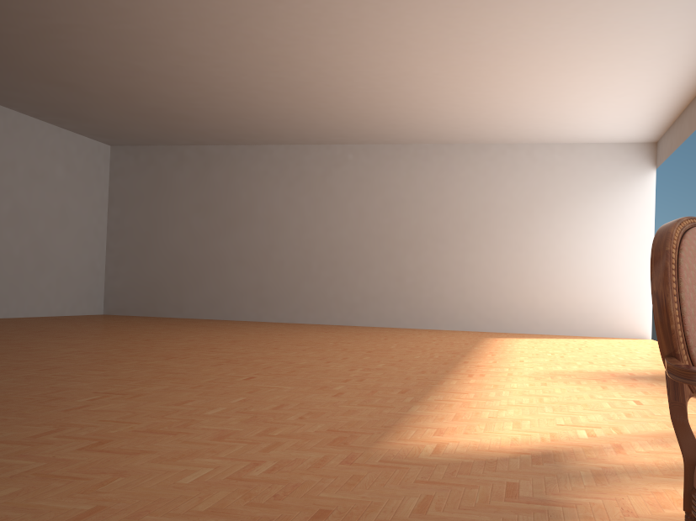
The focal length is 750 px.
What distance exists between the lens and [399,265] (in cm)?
1615

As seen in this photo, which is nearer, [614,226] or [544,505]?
[544,505]

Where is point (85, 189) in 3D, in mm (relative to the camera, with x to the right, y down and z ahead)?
(-5885, -1591, 16953)

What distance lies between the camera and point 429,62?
10516mm

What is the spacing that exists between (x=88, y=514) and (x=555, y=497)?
1.63 m

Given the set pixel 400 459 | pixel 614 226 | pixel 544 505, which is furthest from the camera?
pixel 614 226

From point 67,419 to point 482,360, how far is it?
17.8 feet

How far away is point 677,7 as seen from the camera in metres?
8.18

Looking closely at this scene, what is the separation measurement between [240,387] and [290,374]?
3.38 ft

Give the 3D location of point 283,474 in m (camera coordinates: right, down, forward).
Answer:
(-0.26, 0.85, 2.94)

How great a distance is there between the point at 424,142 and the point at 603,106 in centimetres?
442

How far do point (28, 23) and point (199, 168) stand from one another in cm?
778

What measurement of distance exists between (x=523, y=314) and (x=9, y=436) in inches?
515

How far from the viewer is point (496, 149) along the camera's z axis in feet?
51.8

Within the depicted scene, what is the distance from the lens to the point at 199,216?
17.3 meters

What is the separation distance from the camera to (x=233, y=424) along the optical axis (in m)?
3.98

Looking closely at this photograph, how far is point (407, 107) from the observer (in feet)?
43.0

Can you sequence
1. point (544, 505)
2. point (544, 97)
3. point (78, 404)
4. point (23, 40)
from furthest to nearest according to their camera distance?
point (544, 97) > point (23, 40) > point (78, 404) > point (544, 505)

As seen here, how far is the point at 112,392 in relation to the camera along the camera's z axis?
5.06 m

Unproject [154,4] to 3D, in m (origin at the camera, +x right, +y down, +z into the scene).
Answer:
(-2.25, -2.98, 8.82)

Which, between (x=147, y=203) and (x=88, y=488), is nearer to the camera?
(x=88, y=488)

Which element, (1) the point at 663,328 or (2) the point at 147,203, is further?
(2) the point at 147,203

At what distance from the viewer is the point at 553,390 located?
594cm
